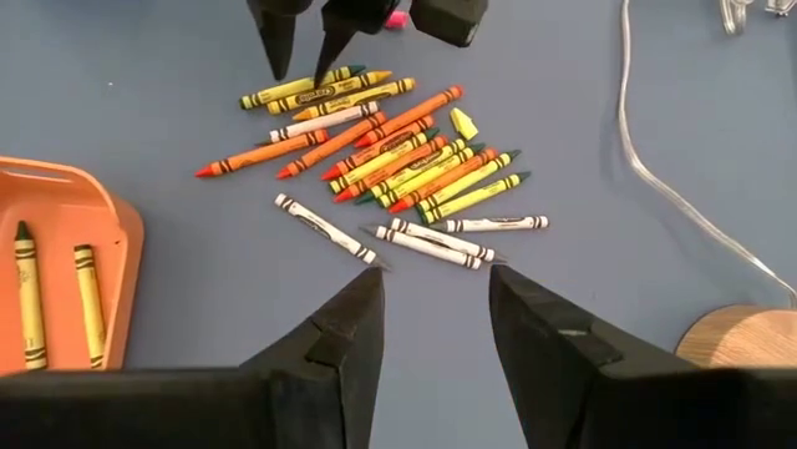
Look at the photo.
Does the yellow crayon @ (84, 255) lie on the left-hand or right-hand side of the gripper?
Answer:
left
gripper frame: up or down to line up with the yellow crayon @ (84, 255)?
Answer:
down
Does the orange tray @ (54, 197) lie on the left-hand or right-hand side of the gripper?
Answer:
left
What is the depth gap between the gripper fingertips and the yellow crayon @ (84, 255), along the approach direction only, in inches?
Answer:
5.1 inches
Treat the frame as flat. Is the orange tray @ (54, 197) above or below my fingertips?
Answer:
above
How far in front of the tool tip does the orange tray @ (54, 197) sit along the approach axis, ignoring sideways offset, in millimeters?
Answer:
143 millimeters
